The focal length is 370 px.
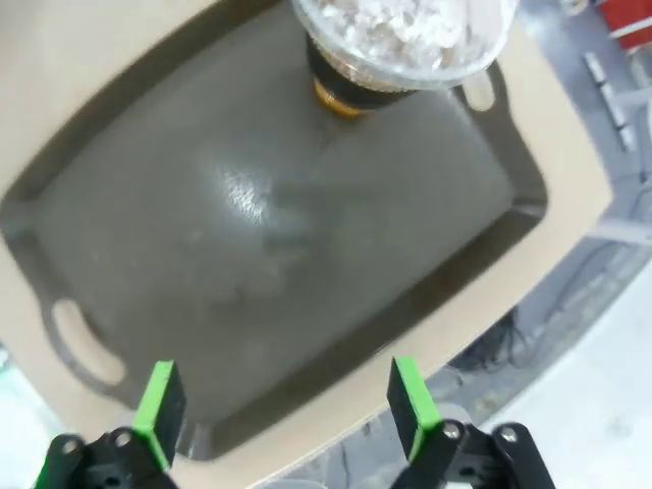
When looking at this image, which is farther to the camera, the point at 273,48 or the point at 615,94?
the point at 615,94

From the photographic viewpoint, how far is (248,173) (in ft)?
0.86

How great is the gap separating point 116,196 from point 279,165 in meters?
0.13

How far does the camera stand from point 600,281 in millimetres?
1431

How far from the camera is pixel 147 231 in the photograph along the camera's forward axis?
257 millimetres

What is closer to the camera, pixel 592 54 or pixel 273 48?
pixel 273 48

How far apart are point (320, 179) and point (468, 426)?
0.684 feet

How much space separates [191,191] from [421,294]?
19.1 cm

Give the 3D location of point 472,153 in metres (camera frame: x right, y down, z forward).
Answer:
(0.120, -0.083, 0.280)

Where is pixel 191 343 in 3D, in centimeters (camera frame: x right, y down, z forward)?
(-10.8, 7.2, 27.5)

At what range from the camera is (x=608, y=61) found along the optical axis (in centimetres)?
123.8

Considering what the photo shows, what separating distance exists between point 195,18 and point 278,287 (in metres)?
0.21

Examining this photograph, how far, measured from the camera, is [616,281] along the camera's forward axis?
145.0 cm

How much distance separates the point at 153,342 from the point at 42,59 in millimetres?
277

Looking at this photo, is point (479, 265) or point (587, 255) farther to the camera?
point (587, 255)

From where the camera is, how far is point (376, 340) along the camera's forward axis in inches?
10.65

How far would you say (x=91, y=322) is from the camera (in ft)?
0.85

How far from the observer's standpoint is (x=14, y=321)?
25.4cm

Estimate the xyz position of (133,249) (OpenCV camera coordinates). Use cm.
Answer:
(-14.8, -0.3, 25.8)

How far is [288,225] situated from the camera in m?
0.27
